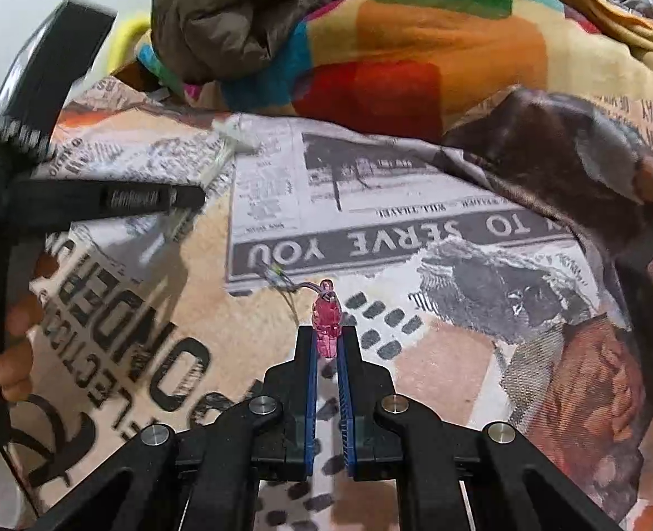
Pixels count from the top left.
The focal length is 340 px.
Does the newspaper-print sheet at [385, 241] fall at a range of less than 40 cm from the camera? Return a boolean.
True
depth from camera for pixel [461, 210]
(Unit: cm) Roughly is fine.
The camera is 19 cm from pixel [461, 210].
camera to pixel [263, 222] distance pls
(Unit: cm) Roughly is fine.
Looks like 21 cm.
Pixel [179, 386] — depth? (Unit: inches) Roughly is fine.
Pixel [179, 386] sits about 6 in away.
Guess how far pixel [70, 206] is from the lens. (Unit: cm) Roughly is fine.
Depth: 10 cm.
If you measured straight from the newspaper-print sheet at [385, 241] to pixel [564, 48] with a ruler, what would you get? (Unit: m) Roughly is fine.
That's roughly 0.25 m.
